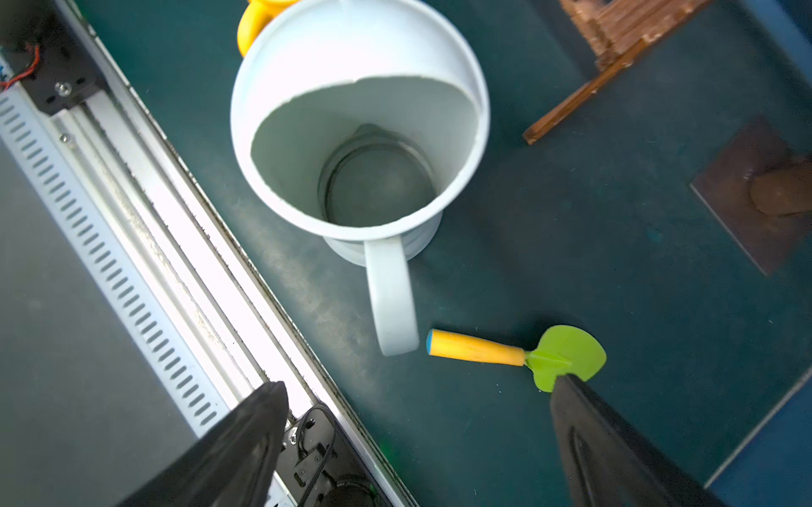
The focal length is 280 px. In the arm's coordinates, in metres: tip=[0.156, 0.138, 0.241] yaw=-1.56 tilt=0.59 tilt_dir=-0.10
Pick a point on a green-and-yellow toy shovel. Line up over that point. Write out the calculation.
Green-and-yellow toy shovel: pixel (568, 351)
Spot straight below the gripper: (395, 315)
Error right in the image ≈ 0.195 m
Error up in the image ≈ -0.036 m
Image right, in the arm's axes = (cos(yaw), sin(yaw)) = (cos(-1.56), sin(-1.56)) = (0.011, -1.000)
Image up, in the arm's axes = (-sin(yaw), cos(yaw)) = (1.000, 0.011)
Move = error right · image right + error up · image up = 0.195 · (0.011, -1.000) + (-0.036) · (1.000, 0.011) = (-0.034, -0.195) m
New position = tip + move = (0.156, 0.138) + (-0.034, -0.195) = (0.122, -0.057) m
Length of the move = √((-0.034)² + (-0.195)²) = 0.198 m
Already lined up (within 0.02 m)? 0.198 ≥ 0.02, so no
